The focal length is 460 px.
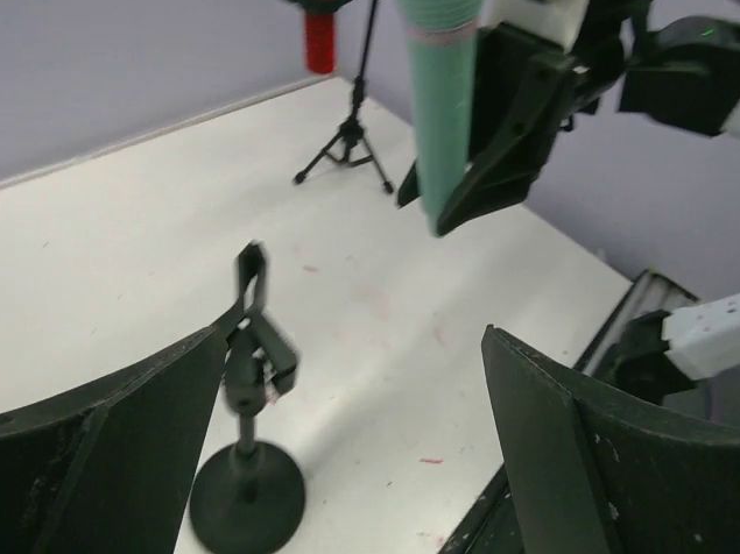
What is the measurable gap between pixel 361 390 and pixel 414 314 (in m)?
0.137

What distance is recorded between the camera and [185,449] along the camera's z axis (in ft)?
0.390

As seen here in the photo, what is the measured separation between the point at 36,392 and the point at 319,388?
0.291 metres

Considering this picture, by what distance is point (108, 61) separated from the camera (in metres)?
0.636

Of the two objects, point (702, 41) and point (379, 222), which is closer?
point (702, 41)

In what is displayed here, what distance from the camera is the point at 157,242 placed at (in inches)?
24.06

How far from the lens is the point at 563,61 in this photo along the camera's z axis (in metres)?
0.264

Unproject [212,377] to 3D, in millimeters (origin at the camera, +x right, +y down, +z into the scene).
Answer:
(-48, 31, 139)

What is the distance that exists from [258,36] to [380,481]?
743 mm

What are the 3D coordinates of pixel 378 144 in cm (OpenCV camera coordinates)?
(1.5, -24.5, 84.7)

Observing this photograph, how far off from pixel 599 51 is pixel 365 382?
0.400 metres

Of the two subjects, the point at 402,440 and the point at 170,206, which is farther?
the point at 170,206

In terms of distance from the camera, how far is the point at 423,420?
20.82 inches

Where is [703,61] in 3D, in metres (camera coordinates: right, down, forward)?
(0.214, -0.139, 0.290)

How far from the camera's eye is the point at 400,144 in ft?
2.823

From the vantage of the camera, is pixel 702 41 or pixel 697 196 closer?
pixel 702 41

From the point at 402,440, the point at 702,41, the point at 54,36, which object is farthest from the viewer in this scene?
the point at 54,36

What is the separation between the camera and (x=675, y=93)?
30.2 centimetres

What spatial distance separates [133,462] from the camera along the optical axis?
9.3 cm

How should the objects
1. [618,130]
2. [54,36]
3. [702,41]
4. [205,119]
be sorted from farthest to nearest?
[205,119]
[618,130]
[54,36]
[702,41]

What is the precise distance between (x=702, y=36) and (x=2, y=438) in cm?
39.4

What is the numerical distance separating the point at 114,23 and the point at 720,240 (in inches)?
36.32

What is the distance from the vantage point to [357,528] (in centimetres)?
44.5
